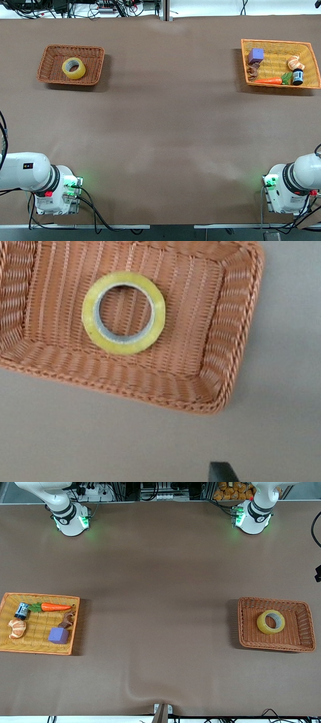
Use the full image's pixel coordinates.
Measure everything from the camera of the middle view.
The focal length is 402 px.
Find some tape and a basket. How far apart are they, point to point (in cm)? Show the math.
Tape: at (90, 315), depth ≈ 54.0 cm
Basket: at (7, 292), depth ≈ 55.7 cm
Gap across the image ≈ 12.1 cm
Depth gap = 55.7 − 54.0 = 1.7 cm
Total distance = √(gap across the image² + depth gap²) = √(12.1² + 1.7²) = 12.2 cm
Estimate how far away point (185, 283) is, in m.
0.580
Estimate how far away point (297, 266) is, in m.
0.572
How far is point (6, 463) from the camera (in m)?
0.630
